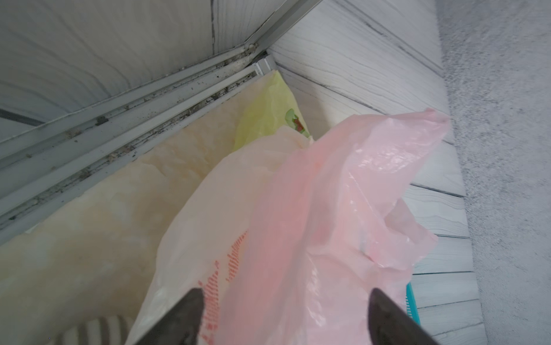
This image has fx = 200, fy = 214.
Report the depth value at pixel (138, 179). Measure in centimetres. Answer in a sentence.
The estimated depth of pixel (138, 179) from the camera is 21.5 cm.
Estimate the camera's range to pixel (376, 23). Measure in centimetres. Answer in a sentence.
Seen from the camera, pixel (376, 23) lies at a depth of 32.9 cm.
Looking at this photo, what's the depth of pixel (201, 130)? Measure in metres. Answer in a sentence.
From the lens, pixel (201, 130) is about 0.269 m away.
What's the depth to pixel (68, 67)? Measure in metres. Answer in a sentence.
In camera coordinates, pixel (68, 67) has a depth of 0.150 m.
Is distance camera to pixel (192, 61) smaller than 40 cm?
Yes.
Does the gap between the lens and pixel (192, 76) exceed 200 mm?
Yes.
